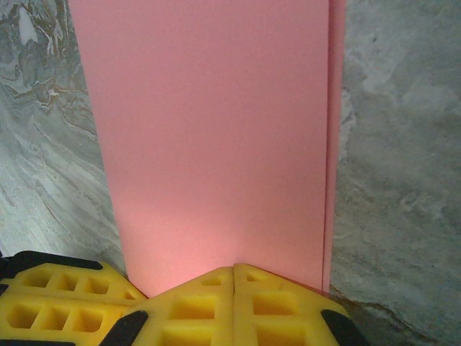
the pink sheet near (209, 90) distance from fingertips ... 6.1cm
